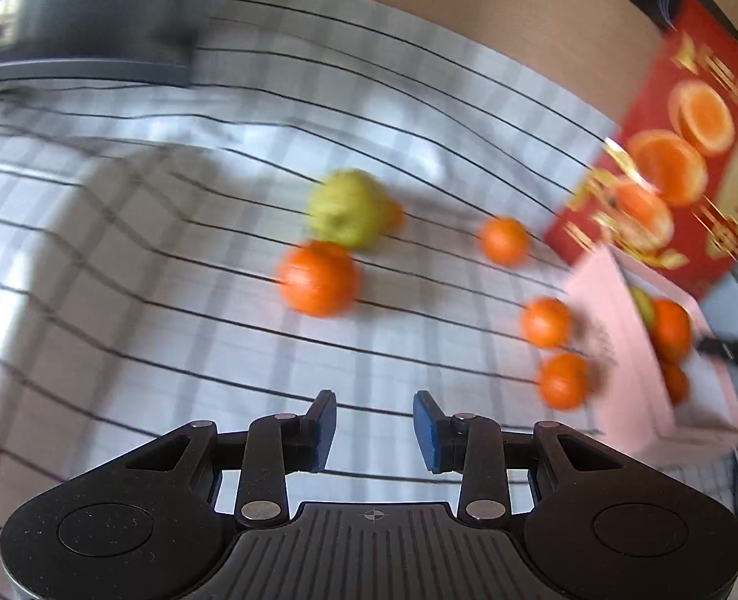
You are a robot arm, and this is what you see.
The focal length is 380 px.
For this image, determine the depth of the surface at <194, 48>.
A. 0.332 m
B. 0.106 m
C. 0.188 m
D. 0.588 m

C

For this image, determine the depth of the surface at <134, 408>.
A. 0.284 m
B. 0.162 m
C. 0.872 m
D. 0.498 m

B

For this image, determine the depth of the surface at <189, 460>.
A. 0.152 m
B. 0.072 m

B

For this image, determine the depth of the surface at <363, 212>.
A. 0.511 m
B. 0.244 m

B

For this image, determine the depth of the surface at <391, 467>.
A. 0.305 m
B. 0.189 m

B

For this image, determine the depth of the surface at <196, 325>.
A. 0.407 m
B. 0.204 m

B

